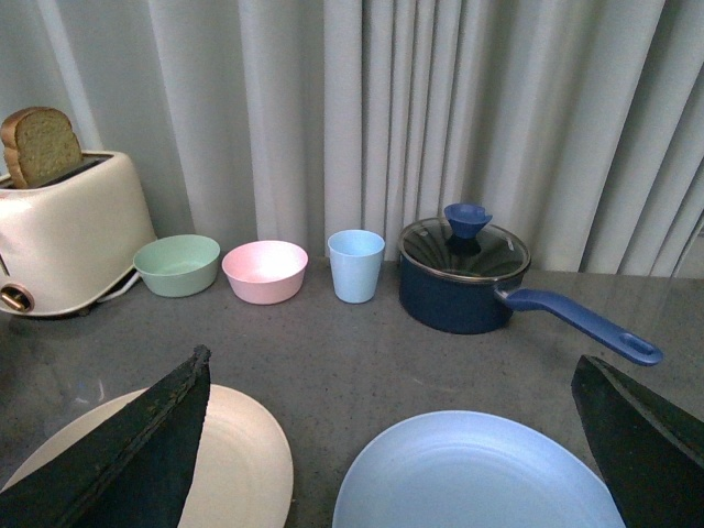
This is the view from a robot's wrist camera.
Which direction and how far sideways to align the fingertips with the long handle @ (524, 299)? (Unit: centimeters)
18.5 cm right

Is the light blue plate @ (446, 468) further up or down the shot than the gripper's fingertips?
down

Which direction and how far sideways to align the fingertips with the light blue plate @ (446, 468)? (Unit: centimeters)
7.3 cm right

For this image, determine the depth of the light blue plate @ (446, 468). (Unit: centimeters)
37.7 cm

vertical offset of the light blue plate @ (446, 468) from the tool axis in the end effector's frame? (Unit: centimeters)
26.8 cm down

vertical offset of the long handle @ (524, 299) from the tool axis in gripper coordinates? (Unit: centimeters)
20.7 cm down

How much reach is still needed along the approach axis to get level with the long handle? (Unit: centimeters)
33.5 cm

